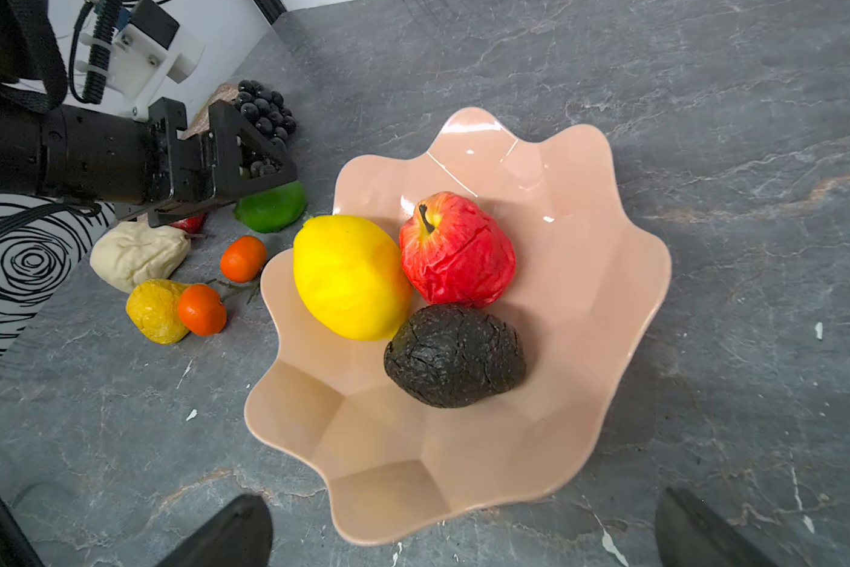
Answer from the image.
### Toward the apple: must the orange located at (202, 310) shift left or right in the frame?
right

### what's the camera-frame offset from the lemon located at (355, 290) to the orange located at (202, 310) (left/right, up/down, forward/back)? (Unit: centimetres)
16.0 cm to the left, then 1.9 cm down, then 10.7 cm forward

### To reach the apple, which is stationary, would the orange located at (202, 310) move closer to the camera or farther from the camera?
closer

